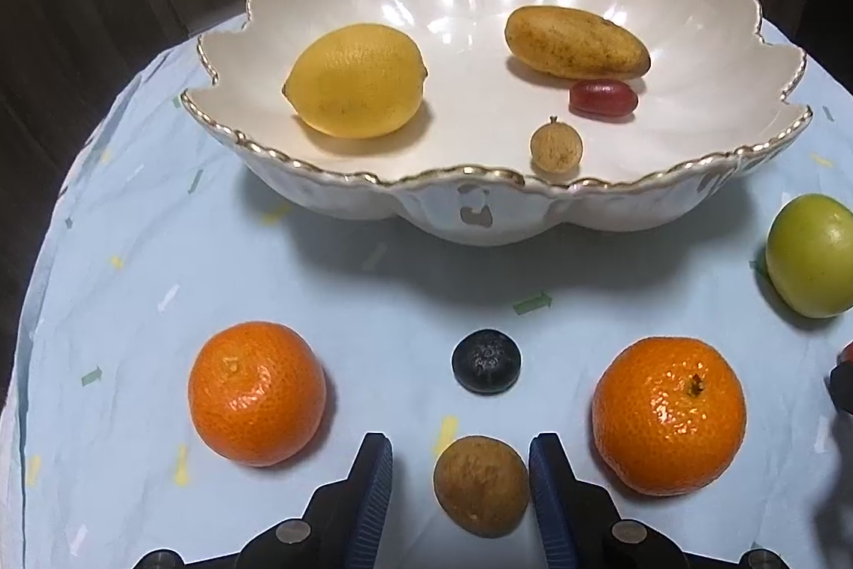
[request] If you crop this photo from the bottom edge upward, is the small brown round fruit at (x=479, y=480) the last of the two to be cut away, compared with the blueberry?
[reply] no
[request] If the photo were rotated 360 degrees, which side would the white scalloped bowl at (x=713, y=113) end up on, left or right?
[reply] right
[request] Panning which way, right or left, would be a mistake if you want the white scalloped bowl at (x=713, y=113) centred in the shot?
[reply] left
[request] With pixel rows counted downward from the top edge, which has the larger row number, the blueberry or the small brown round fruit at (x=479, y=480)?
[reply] the small brown round fruit
